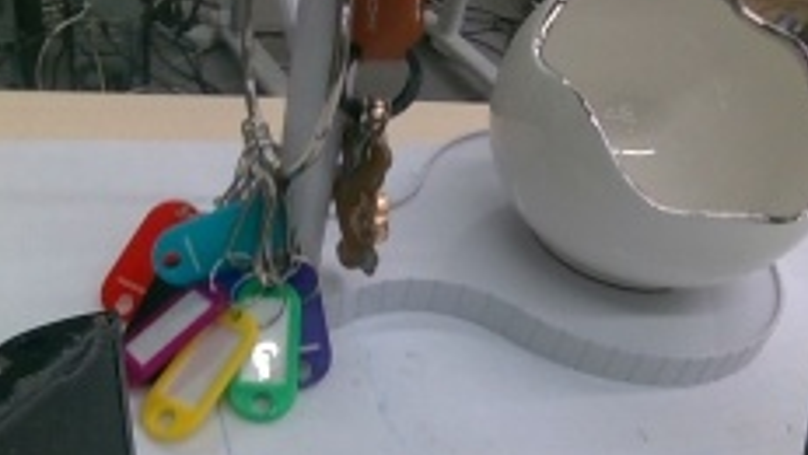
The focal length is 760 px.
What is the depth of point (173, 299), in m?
0.25
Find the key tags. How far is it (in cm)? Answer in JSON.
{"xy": [222, 323], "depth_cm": 24.2}
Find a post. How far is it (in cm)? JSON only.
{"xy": [316, 99], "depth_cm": 23.2}
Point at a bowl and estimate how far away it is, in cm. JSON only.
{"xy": [673, 127], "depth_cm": 34.4}
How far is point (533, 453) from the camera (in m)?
0.25
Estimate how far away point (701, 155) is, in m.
0.34
